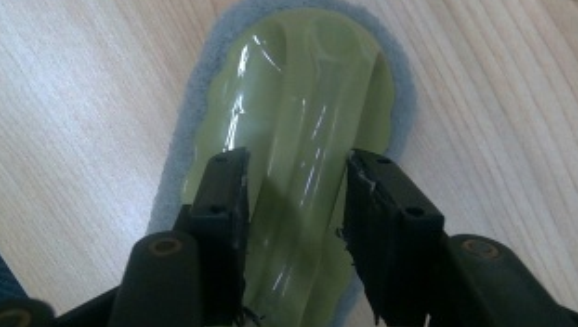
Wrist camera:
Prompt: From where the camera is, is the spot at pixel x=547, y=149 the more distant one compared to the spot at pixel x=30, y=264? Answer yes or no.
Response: yes

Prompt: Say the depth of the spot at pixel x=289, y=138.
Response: 9.8 cm from the camera.

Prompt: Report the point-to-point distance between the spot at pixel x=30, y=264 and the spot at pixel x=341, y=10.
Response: roughly 15.6 cm

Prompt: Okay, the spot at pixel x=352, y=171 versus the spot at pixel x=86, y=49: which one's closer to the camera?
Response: Closer: the spot at pixel x=352, y=171

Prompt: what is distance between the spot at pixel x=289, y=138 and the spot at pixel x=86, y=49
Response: Close to 9.8 cm.

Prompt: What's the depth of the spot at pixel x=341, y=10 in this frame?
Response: Depth: 15.9 cm.

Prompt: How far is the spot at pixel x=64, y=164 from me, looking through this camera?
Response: The depth is 14.8 cm.

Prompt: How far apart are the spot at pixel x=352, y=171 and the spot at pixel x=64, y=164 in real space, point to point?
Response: Around 11.3 cm, point to point.

